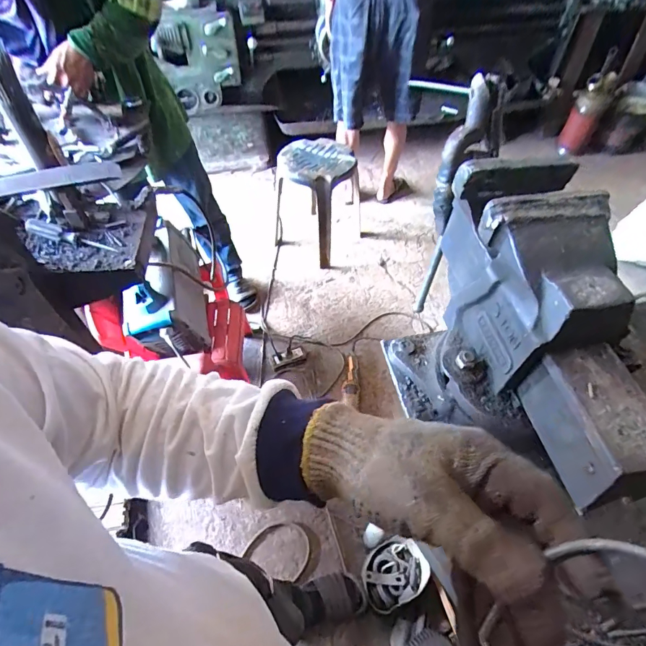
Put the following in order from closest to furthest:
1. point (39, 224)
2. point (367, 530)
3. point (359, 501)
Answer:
point (359, 501), point (39, 224), point (367, 530)

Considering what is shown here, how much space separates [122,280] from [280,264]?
110.3 centimetres

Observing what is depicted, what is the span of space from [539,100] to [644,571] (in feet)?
8.356

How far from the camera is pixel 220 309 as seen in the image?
4.878 feet

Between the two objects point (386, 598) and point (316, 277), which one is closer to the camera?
point (386, 598)

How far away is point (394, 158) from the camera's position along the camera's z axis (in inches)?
78.32

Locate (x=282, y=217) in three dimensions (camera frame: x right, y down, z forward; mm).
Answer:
(-198, -519, 2021)

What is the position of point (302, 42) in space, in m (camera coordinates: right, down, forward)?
(-0.105, -1.427, 2.085)

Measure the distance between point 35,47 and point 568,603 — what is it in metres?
1.254

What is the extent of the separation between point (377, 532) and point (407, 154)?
1.831 meters

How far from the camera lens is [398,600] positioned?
3.376 ft

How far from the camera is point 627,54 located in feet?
6.921

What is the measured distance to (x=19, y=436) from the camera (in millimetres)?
183

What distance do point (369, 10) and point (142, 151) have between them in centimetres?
98.8

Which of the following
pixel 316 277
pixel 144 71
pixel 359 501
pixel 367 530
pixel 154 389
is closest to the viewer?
pixel 359 501

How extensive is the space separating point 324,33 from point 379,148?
657 millimetres

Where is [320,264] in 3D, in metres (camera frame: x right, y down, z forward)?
(-0.012, -0.273, 1.899)

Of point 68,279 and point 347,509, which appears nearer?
point 68,279

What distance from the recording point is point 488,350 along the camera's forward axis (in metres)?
0.426

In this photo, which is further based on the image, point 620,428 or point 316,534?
point 316,534

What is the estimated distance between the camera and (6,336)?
0.228 metres

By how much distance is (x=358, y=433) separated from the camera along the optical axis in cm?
24.4

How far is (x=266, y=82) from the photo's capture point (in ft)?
6.717
